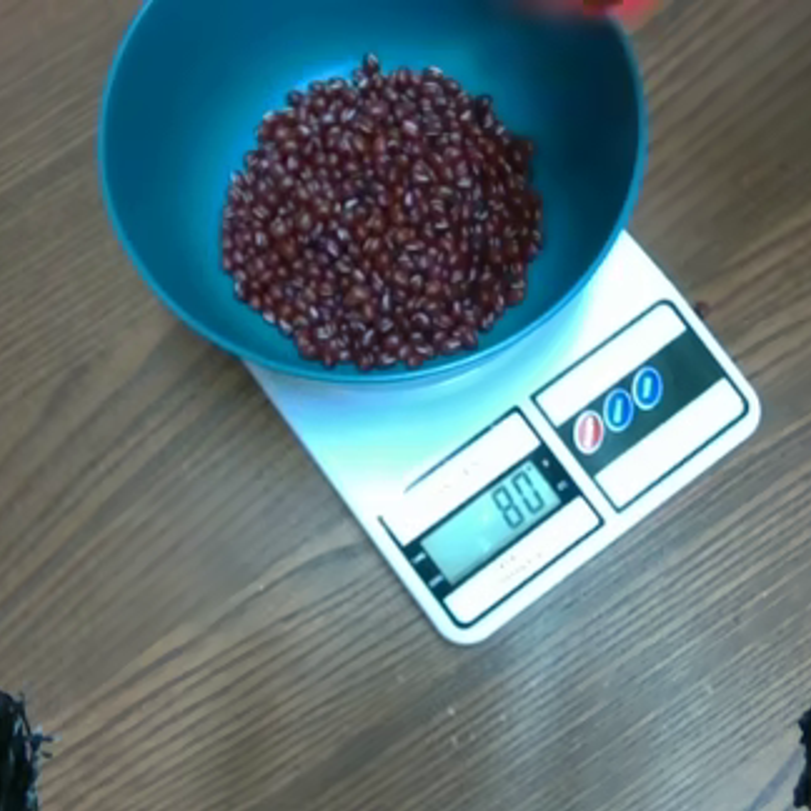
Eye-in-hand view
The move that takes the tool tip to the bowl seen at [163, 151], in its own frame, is 9 cm to the left, 4 cm up and 22 cm forward.
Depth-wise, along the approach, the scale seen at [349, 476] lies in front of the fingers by 20 cm.
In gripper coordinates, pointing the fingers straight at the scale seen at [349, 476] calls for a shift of 3 cm to the left and 7 cm down.
